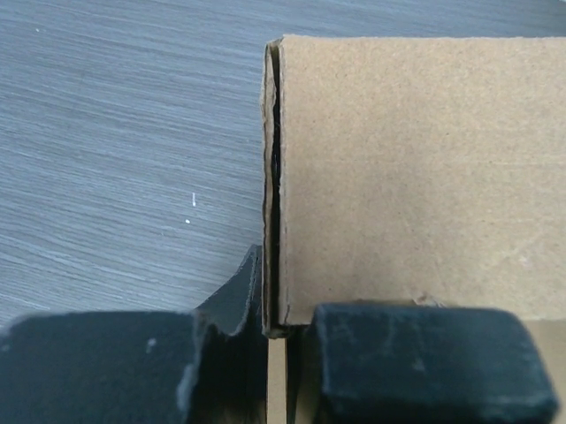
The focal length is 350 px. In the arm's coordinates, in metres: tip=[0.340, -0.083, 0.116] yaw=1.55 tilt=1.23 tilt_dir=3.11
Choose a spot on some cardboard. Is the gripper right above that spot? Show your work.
Cardboard: pixel (416, 150)
Going straight down, the gripper lands at: (276, 256)
Error right in the picture ≈ 0.027 m
Error up in the picture ≈ 0.000 m
Picture right, in the arm's axes = (cos(yaw), sin(yaw)) = (cos(1.55), sin(1.55)) = (0.021, 1.000)
Picture up, in the arm's axes = (-sin(yaw), cos(yaw)) = (-1.000, 0.021)
Move = error right × picture right + error up × picture up = 0.027 × (0.021, 1.000) + 0.000 × (-1.000, 0.021) = (0.001, 0.027) m
New position = tip + move = (0.340, -0.083) + (0.001, 0.027) = (0.341, -0.056) m
Length of the move = √(0.001² + 0.027²) = 0.027 m
Lined up (within 0.02 m)? 0.027 ≥ 0.02, so no
